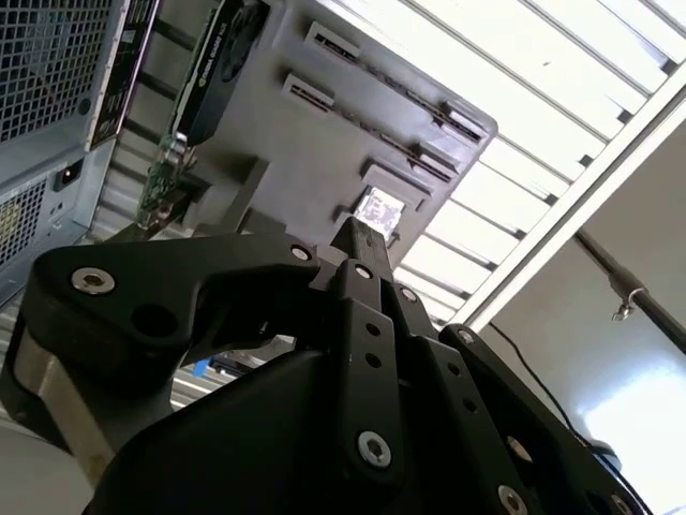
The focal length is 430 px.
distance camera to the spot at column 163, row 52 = 12.0 inches.
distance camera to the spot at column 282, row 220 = 14.4 inches.
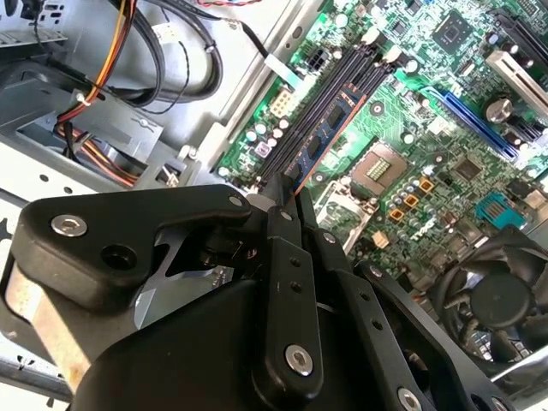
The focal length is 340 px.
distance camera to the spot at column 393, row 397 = 2.5 inches.
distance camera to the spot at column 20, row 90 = 8.3 inches.
